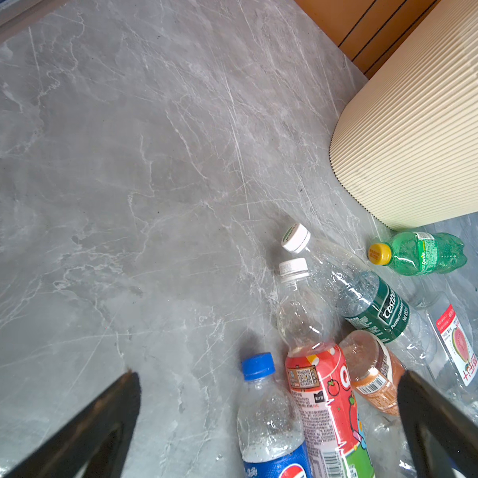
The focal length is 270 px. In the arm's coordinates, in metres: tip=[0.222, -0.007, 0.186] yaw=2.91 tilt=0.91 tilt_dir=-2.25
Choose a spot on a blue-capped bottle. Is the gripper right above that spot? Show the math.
Blue-capped bottle: at (270, 427)
Where the gripper would land: (170, 355)
Offset right in the picture: about 0.077 m
Offset up in the picture: about -0.053 m
Picture right, in the arm's axes = (cos(yaw), sin(yaw)) = (cos(2.91), sin(2.91)) = (-0.973, 0.230)
Picture up, in the arm's axes = (-sin(yaw), cos(yaw)) = (-0.230, -0.973)
Move = offset right * picture right + offset up * picture up = 0.077 * (-0.973, 0.230) + (-0.053) * (-0.230, -0.973) = (-0.063, 0.069) m
New position = tip + move = (0.222, -0.007) + (-0.063, 0.069) = (0.159, 0.062) m
Length of the move = sqrt((-0.063)^2 + 0.069^2) = 0.093 m
Lined up (within 0.02 m)? 0.093 >= 0.02, so no
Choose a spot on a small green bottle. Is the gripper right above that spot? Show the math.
Small green bottle: at (419, 253)
Where the gripper would land: (170, 355)
Offset right in the picture: about 0.320 m
Offset up in the picture: about 0.116 m
Picture right, in the arm's axes = (cos(yaw), sin(yaw)) = (cos(2.91), sin(2.91)) = (-0.973, 0.230)
Picture up, in the arm's axes = (-sin(yaw), cos(yaw)) = (-0.230, -0.973)
Move = offset right * picture right + offset up * picture up = 0.320 * (-0.973, 0.230) + 0.116 * (-0.230, -0.973) = (-0.338, -0.039) m
New position = tip + move = (0.222, -0.007) + (-0.338, -0.039) = (-0.116, -0.046) m
Length of the move = sqrt((-0.338)^2 + (-0.039)^2) = 0.340 m
Lined up (within 0.02 m)? 0.340 >= 0.02, so no
